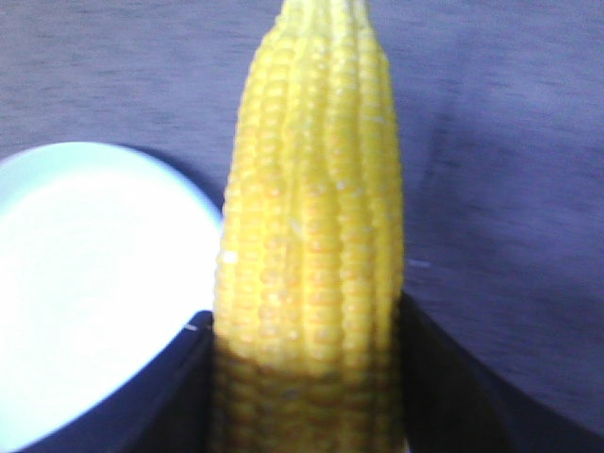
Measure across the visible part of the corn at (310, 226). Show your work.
Real size: about 4.2 cm
Edge pixels: (224, 226), (401, 226)
Size in the image = 401 - 224 = 177 px
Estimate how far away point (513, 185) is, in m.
0.21
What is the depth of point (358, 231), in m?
0.10
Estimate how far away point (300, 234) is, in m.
0.10
